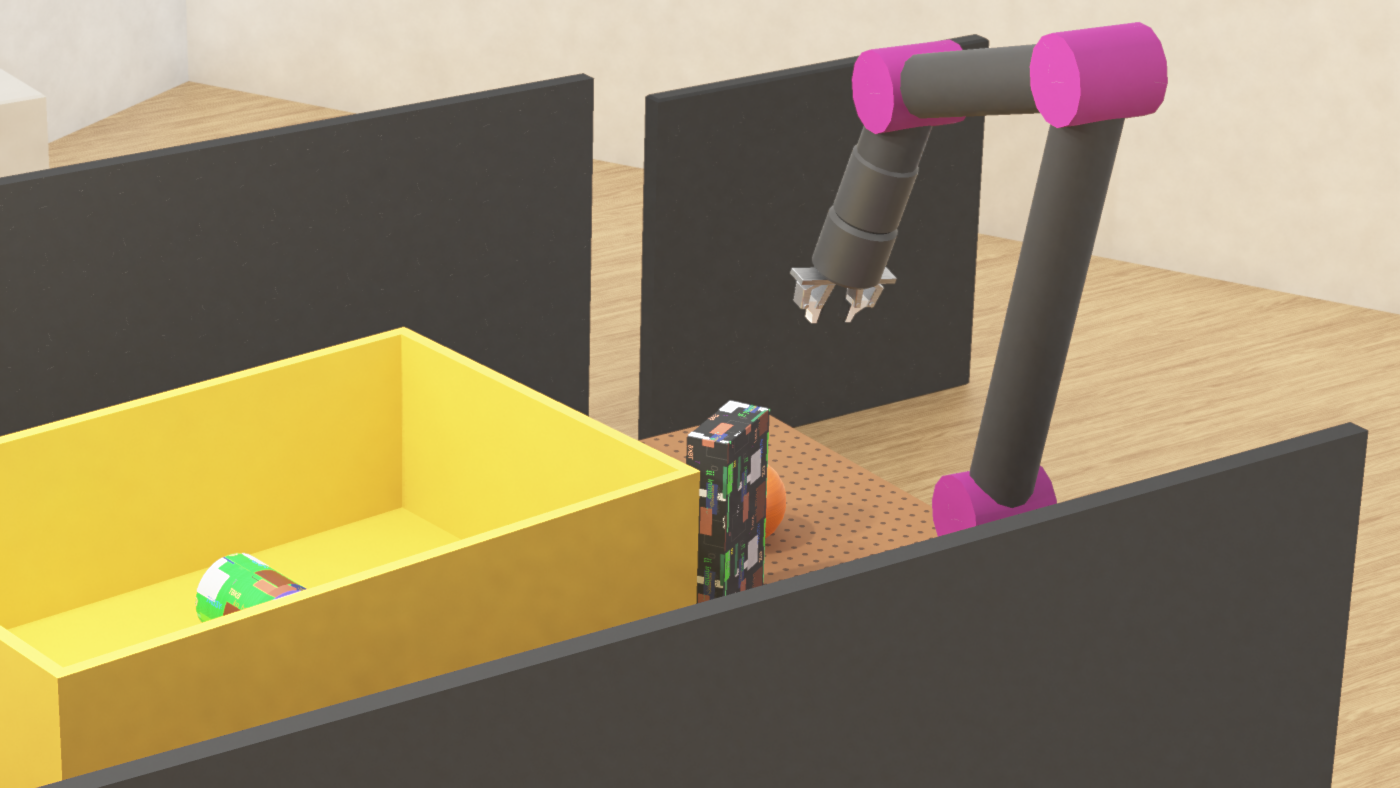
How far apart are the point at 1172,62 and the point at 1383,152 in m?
0.395

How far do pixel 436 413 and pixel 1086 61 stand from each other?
743mm

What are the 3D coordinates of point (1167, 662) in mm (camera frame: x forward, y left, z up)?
(2769, -357, -205)

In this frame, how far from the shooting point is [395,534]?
3.199 m

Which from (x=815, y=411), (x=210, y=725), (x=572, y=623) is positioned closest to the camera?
(x=210, y=725)

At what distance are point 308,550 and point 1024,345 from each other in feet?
2.251

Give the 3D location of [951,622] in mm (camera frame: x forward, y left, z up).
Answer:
(2619, -182, -165)

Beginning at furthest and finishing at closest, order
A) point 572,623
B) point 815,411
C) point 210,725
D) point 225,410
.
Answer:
point 815,411 → point 225,410 → point 572,623 → point 210,725

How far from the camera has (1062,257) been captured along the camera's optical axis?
2.826 m

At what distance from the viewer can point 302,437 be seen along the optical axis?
315.1 centimetres

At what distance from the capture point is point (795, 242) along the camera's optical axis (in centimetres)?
551.7

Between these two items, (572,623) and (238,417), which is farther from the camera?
(238,417)

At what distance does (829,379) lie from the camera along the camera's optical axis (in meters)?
5.650

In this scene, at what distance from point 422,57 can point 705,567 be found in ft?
13.164

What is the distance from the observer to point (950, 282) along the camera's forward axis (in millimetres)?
5730

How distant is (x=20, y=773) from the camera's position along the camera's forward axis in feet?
8.659

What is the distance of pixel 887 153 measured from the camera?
311.0 centimetres

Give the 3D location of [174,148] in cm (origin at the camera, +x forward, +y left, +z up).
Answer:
(340.7, 49.4, 23.1)

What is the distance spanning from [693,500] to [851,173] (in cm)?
36.8

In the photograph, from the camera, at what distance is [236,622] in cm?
265.4

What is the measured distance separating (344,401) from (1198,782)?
0.831 metres

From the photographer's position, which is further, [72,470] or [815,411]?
[815,411]

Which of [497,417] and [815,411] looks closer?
[497,417]
